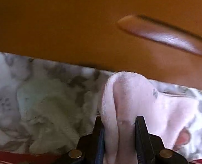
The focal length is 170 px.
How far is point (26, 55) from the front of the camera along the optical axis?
6.12 inches

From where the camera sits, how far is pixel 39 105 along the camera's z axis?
21.8 centimetres

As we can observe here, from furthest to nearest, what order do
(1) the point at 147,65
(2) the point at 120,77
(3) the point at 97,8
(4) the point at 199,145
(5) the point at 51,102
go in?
(4) the point at 199,145
(5) the point at 51,102
(1) the point at 147,65
(2) the point at 120,77
(3) the point at 97,8

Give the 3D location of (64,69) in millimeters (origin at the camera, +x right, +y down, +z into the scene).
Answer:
(-62, -21, 290)

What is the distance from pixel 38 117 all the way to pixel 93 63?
0.422ft

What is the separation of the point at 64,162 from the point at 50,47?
0.325ft

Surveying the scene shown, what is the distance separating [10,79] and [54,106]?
0.350 ft

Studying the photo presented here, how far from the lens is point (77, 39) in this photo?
130 millimetres

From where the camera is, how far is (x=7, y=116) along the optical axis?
0.775ft

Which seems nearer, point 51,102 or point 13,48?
point 13,48

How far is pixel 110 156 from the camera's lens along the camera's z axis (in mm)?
112

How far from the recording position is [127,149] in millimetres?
110

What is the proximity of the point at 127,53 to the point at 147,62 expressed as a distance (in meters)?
0.024

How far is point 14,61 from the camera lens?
0.891ft

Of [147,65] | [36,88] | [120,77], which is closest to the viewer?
[120,77]

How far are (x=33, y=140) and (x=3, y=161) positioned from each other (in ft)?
0.315

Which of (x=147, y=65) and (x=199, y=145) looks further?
(x=199, y=145)

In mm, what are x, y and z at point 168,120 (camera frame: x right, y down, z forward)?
(71, 41, 168)

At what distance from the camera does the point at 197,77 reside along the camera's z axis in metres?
0.169

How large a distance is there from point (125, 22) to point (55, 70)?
201mm

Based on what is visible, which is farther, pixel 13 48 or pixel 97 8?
pixel 13 48

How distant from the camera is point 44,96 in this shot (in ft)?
0.758

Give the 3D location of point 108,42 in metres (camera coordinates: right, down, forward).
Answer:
(0.006, -0.031, 0.131)
